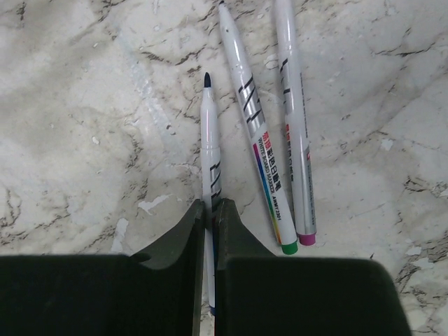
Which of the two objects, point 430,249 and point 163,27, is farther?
point 430,249

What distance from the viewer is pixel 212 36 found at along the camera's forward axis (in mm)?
130

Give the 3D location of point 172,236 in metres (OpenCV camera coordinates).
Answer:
(-0.018, 0.022, 0.093)

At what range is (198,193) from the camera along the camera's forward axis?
0.493 feet

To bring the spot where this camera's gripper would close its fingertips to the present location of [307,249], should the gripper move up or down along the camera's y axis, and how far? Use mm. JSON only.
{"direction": "down", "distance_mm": 27}

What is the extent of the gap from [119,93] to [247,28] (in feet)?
0.231

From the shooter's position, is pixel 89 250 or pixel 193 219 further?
pixel 89 250

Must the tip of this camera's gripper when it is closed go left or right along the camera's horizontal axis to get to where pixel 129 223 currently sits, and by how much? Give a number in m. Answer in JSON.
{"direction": "left", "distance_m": 0.048}

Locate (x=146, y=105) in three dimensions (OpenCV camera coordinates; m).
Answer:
(-0.040, -0.033, 0.138)

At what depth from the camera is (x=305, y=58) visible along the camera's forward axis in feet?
0.433

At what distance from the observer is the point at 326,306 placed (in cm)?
3.1

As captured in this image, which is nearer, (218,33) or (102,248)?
(218,33)

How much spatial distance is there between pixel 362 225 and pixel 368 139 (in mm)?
48

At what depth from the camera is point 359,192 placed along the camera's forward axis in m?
0.149

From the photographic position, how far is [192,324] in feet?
0.241

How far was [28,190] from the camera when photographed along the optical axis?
15.1cm

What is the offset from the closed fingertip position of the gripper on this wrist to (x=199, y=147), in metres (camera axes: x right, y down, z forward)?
(-0.007, -0.031, -0.005)

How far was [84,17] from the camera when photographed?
128 millimetres

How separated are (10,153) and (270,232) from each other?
148mm

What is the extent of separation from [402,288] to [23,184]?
8.97 inches

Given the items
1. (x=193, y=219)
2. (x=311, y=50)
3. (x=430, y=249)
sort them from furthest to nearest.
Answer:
(x=430, y=249), (x=311, y=50), (x=193, y=219)

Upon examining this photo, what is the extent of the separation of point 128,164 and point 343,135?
114 millimetres

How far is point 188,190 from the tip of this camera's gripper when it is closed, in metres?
0.016

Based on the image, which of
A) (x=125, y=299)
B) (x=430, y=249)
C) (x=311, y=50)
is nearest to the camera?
(x=125, y=299)

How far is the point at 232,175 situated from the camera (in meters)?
0.147

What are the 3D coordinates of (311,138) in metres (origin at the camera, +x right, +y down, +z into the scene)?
(0.044, -0.017, 0.142)

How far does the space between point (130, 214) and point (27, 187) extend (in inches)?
2.30
